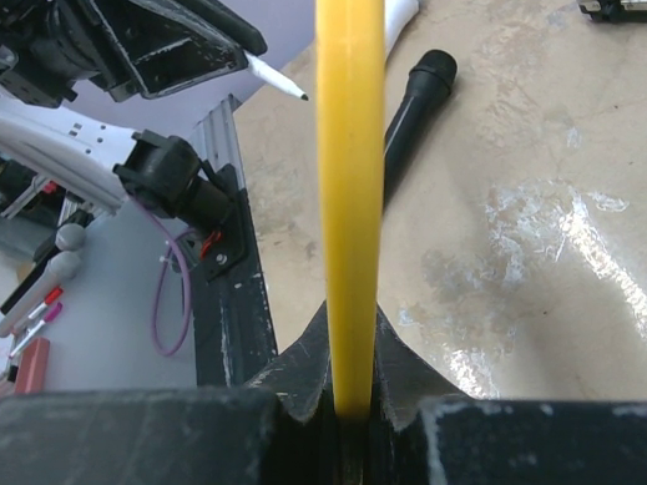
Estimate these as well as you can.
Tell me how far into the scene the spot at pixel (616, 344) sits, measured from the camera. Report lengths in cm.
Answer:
30.7 centimeters
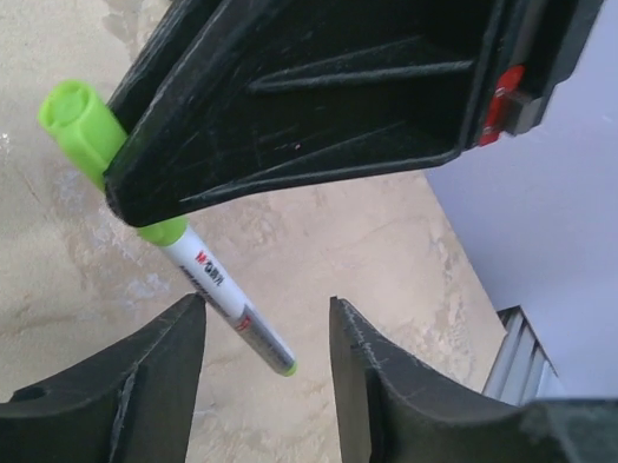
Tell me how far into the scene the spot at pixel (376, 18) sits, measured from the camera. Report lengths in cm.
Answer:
9.4 centimeters
